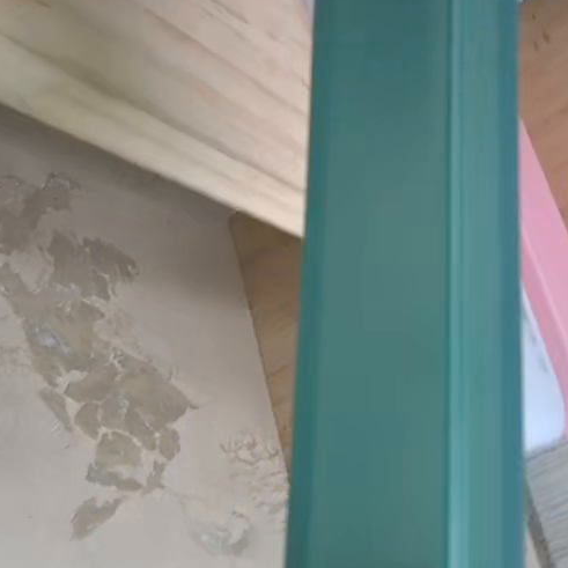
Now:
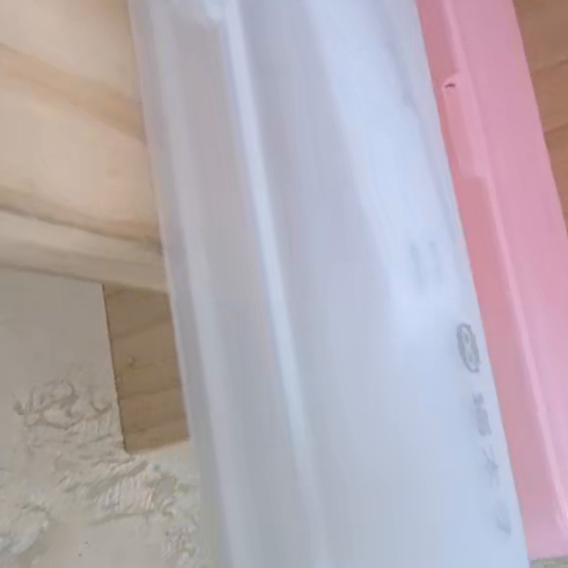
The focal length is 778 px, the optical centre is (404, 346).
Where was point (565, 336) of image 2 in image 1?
out of view
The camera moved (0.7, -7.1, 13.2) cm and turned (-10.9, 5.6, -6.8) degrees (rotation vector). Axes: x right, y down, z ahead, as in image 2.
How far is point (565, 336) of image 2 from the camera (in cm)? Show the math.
Same point in image 1: out of view, so can't triangulate
Depth ≈ 23.1 cm
